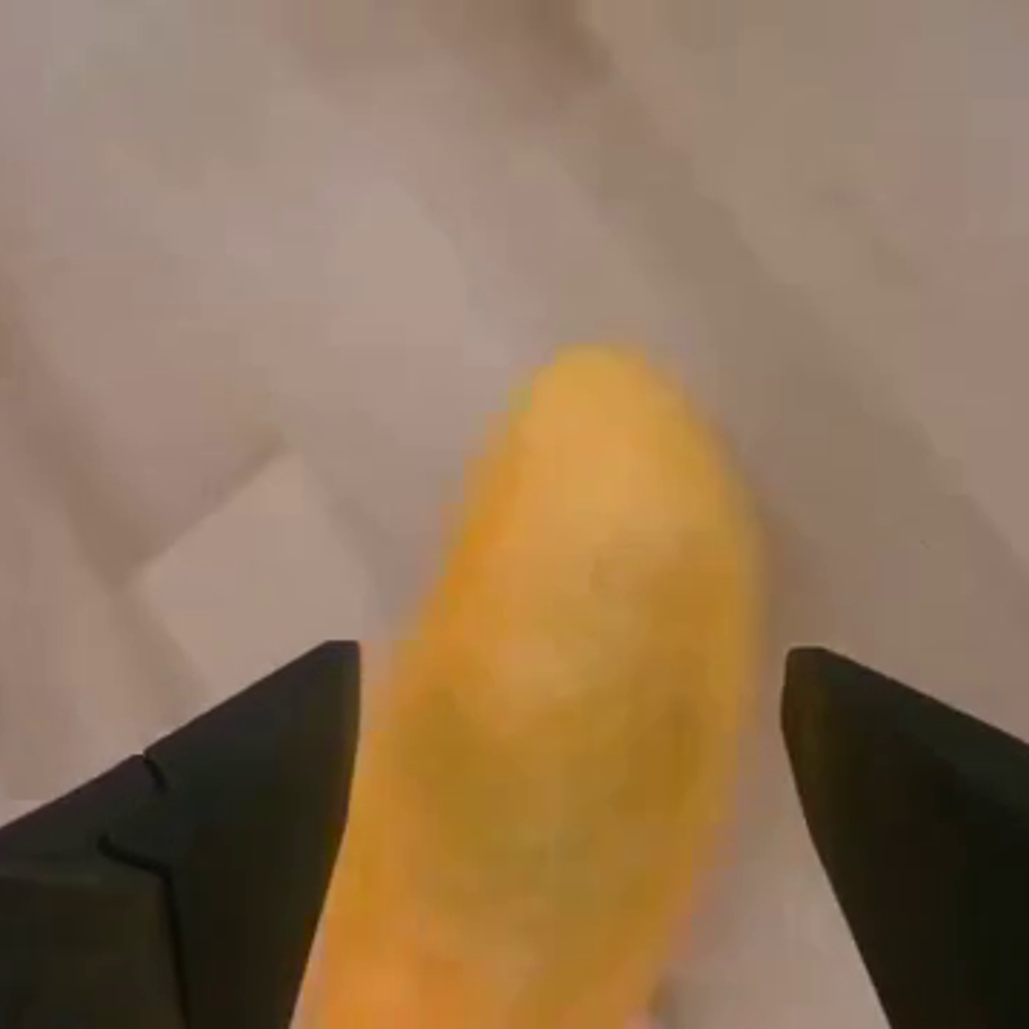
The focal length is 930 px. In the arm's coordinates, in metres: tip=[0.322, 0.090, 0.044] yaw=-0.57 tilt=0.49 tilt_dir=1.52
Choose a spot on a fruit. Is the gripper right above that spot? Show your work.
Fruit: pixel (567, 673)
Where the gripper would land: (631, 652)
Error right in the image ≈ -0.010 m
Error up in the image ≈ -0.003 m
Image right, in the arm's axes = (cos(yaw), sin(yaw)) = (cos(-0.57), sin(-0.57)) = (0.842, -0.540)
Image up, in the arm's axes = (-sin(yaw), cos(yaw)) = (0.540, 0.842)
Move = error right × image right + error up × image up = -0.010 × (0.842, -0.540) + (-0.003) × (0.540, 0.842) = (-0.010, 0.003) m
New position = tip + move = (0.322, 0.090) + (-0.010, 0.003) = (0.312, 0.093) m
Length of the move = √((-0.010)² + 0.003²) = 0.010 m
Lined up (within 0.02 m)? 0.010 < 0.02, so yes
